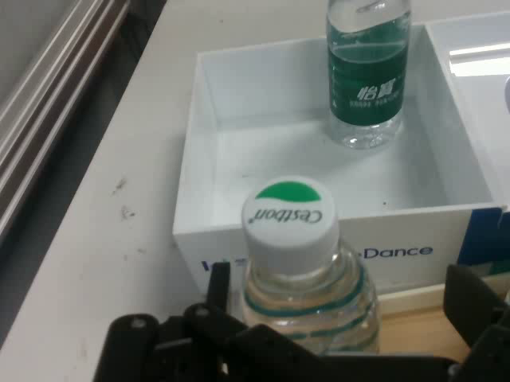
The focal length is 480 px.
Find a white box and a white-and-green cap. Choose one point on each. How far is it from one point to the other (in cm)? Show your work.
White box: at (422, 200), depth ≈ 38.3 cm
White-and-green cap: at (289, 214), depth ≈ 15.7 cm
Gap in the image plane ≈ 12.1 cm
Depth gap = 38.3 - 15.7 = 22.6 cm
Distance = √(gap in the image plane² + depth gap²) = √(12.1² + 22.6²) = 25.6 cm
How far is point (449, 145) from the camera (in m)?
0.36
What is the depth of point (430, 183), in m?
0.39
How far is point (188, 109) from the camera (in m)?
0.51
